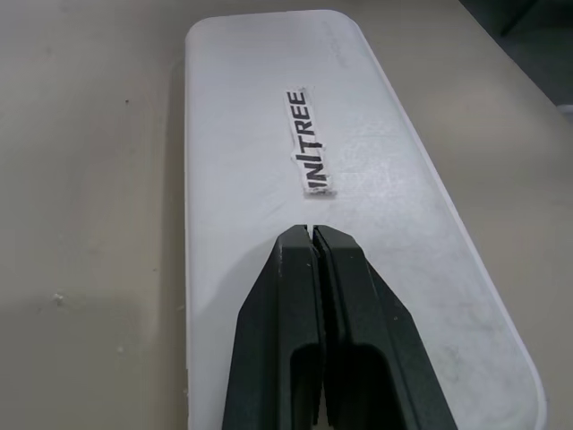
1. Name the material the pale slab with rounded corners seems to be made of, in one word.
Plastic
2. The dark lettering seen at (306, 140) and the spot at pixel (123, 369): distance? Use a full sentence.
The estimated distance from the spot at pixel (123, 369) to the dark lettering seen at (306, 140) is 3.5 in.
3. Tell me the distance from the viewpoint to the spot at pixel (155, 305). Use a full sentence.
The spot at pixel (155, 305) is at a depth of 4.0 in.
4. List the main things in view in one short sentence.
A black gripper, a white rounded board with a torn paper label on it, and a beige surface underneath are in view.
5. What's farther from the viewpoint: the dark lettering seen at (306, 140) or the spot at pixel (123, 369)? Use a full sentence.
Between the dark lettering seen at (306, 140) and the spot at pixel (123, 369), the one lying at greater depth is the dark lettering seen at (306, 140).
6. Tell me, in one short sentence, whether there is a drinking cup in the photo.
No, there is no drinking cup in the photo.
